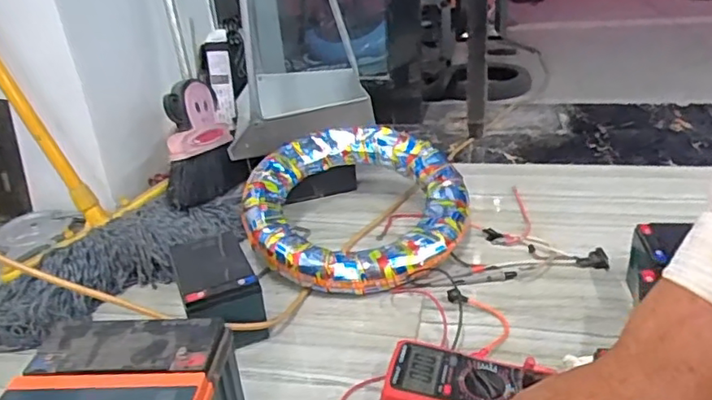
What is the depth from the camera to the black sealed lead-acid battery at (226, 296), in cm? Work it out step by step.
Edges: (205, 237), (240, 347)
Actual size across the line of sight: about 17.0 cm
Size in the image = sqrt((240 - 205)^2 + (347 - 237)^2) = 115 px
Focal length: about 590 px
Depth = focal length * actual size / size in the image = 590 * 17.0 / 115 = 87.2 cm
